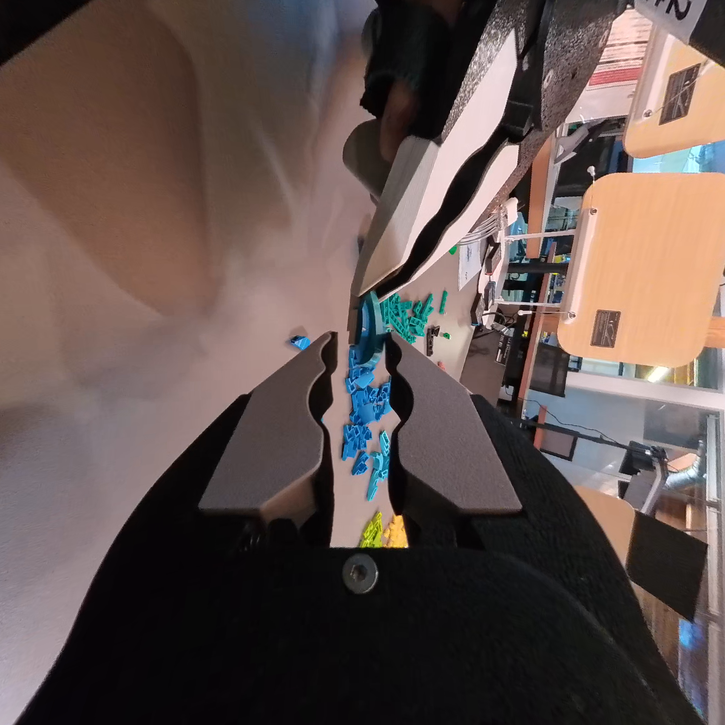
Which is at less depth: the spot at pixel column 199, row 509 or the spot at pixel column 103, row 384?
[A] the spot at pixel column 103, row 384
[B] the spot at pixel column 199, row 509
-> B
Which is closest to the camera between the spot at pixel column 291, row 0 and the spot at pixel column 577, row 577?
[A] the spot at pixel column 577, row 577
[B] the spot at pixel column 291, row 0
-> A
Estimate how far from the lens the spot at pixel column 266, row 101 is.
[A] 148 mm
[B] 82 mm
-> A
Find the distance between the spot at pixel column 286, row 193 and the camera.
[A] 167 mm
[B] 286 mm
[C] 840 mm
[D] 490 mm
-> A
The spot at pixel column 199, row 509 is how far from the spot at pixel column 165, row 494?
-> 9 mm
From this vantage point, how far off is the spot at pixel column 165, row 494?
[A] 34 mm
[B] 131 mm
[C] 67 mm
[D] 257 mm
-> C
